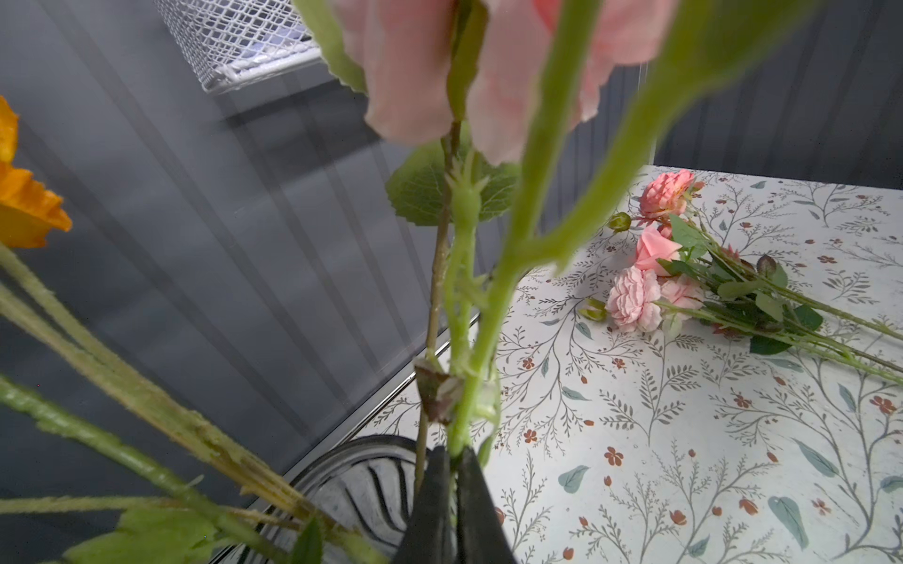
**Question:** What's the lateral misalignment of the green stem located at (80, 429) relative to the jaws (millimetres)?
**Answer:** left by 121 mm

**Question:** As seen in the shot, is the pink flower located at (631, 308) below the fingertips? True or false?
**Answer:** false

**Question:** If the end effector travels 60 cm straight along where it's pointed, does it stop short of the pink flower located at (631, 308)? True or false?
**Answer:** false

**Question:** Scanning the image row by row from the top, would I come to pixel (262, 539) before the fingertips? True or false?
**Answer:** false

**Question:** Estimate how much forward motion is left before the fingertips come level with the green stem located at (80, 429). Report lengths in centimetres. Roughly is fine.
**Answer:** 1 cm

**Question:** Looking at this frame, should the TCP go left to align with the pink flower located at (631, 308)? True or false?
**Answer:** false

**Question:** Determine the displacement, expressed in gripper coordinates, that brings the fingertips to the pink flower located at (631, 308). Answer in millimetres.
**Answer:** right by 207 mm, down by 102 mm and forward by 249 mm

